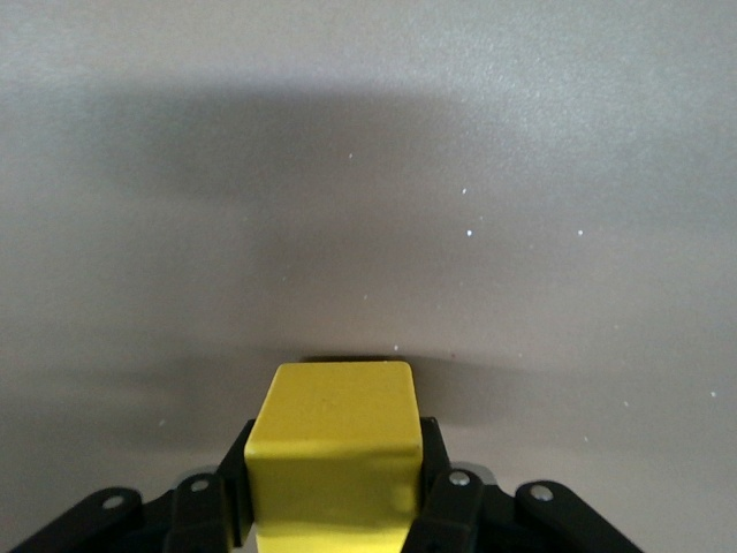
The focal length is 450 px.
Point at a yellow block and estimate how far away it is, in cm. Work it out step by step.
Pixel: (334, 448)
Endpoints: (245, 457), (420, 457)
Span in the image = 420 - 245 = 175 px
True span ≈ 4.7 cm
Depth = focal length * true span / span in the image = 450 * 4.7 / 175 = 12.1 cm
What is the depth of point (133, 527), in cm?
10.3
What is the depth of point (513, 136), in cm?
14.2
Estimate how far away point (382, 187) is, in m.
0.150
